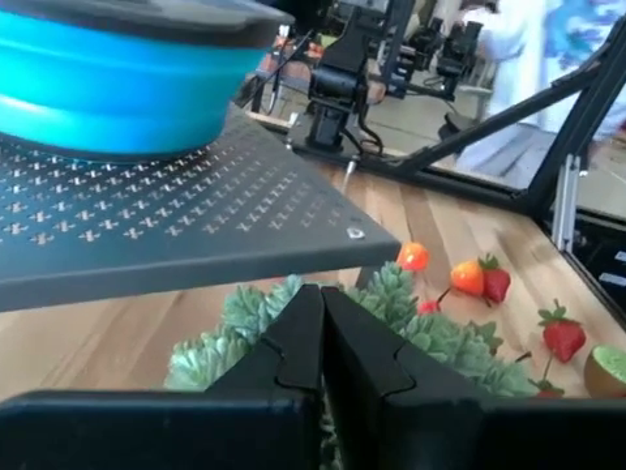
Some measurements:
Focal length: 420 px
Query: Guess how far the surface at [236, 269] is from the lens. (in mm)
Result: 172 millimetres from the camera.
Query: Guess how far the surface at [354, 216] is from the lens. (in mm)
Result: 233 millimetres from the camera.
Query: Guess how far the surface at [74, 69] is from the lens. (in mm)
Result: 161 millimetres from the camera.
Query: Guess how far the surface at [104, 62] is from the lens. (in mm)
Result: 159 millimetres from the camera.
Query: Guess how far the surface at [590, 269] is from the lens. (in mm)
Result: 782 millimetres from the camera.
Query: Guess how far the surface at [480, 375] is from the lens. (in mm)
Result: 157 millimetres from the camera.
